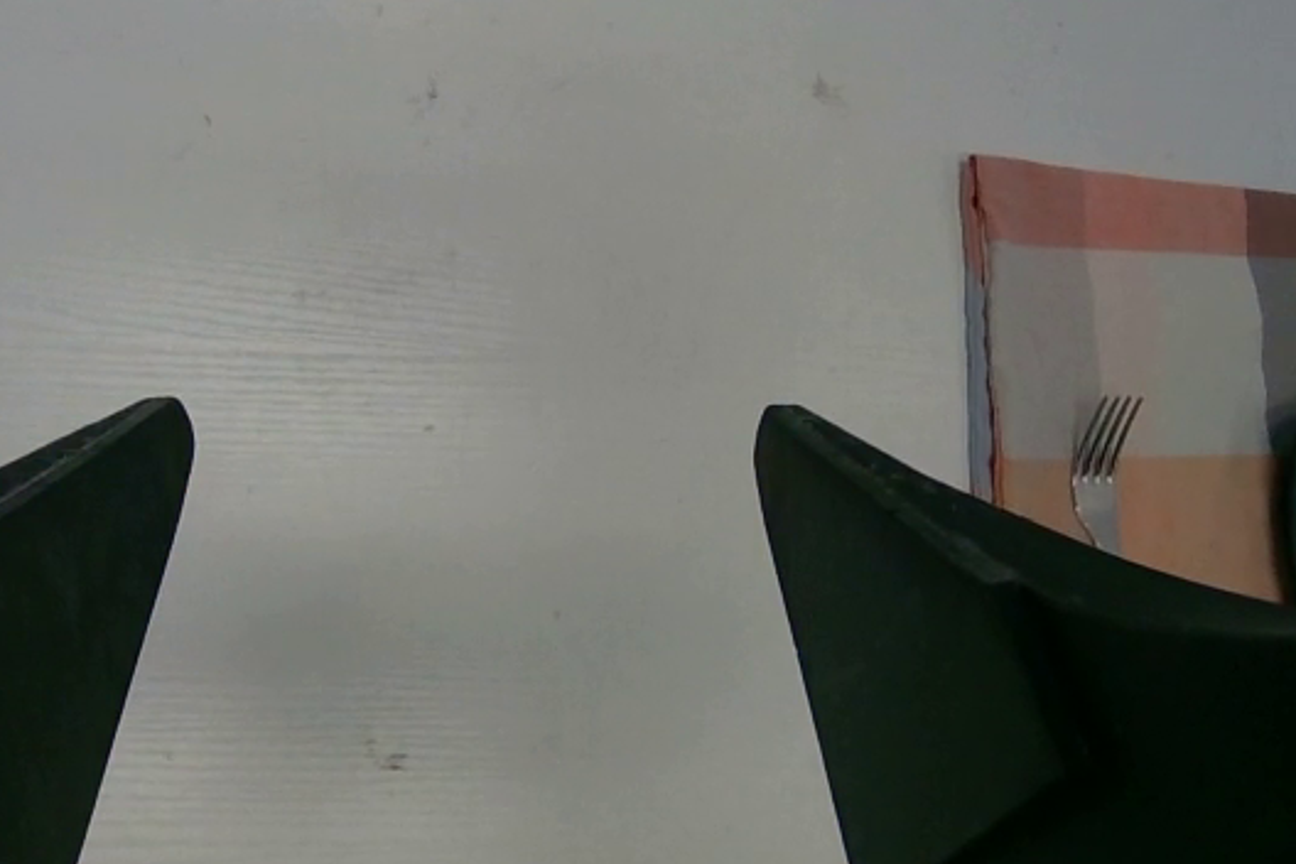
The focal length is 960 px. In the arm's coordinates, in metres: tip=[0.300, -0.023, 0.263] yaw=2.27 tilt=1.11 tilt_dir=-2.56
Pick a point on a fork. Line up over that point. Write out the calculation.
Fork: pixel (1093, 470)
Spot straight below the gripper: (353, 482)
Gap right in the image ~ 0.349 m
Gap up in the image ~ 0.008 m
Image right, in the arm's axes = (cos(yaw), sin(yaw)) = (cos(2.27), sin(2.27)) = (-0.644, 0.765)
Image up, in the arm's axes = (-sin(yaw), cos(yaw)) = (-0.765, -0.644)
Move = gap right * image right + gap up * image up = 0.349 * (-0.644, 0.765) + 0.008 * (-0.765, -0.644) = (-0.231, 0.262) m
New position = tip + move = (0.300, -0.023) + (-0.231, 0.262) = (0.069, 0.239) m
Length of the move = sqrt((-0.231)**2 + 0.262**2) = 0.349 m
Already lined up (within 0.02 m)? 0.349 >= 0.02, so no
